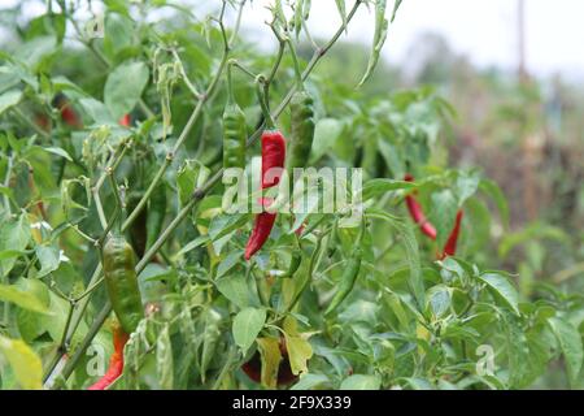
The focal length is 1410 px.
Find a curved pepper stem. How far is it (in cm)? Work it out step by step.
Location: (264, 102)
Opposite edges: (258, 76), (270, 129)
Apparent size = √((270 − 258)² + (129 − 76)²) = 54 px
Real size ≈ 3.3 cm
Depth = focal length × real size / apparent size = 1410 × 3.3 / 54 = 86.2 cm
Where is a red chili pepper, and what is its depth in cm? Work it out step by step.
Location: (113, 362)
Opposite edges: (103, 389), (123, 332)
Apparent size = √((123 − 103)² + (389 − 332)²) = 60 px
Real size ≈ 3.7 cm
Depth = focal length × real size / apparent size = 1410 × 3.7 / 60 = 87.0 cm
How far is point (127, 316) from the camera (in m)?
0.842
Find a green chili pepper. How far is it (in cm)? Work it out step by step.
Location: (234, 130)
Opposite edges: (230, 66), (235, 167)
Apparent size = √((235 − 230)² + (167 − 66)²) = 101 px
Real size ≈ 6.1 cm
Depth = focal length × real size / apparent size = 1410 × 6.1 / 101 = 85.2 cm
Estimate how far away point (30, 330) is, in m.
0.865
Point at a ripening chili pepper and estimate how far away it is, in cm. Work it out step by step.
Location: (270, 144)
Opposite edges: (260, 76), (274, 185)
Apparent size = √((274 − 260)² + (185 − 76)²) = 110 px
Real size ≈ 6.7 cm
Depth = focal length × real size / apparent size = 1410 × 6.7 / 110 = 85.9 cm
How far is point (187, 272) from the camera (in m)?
0.922
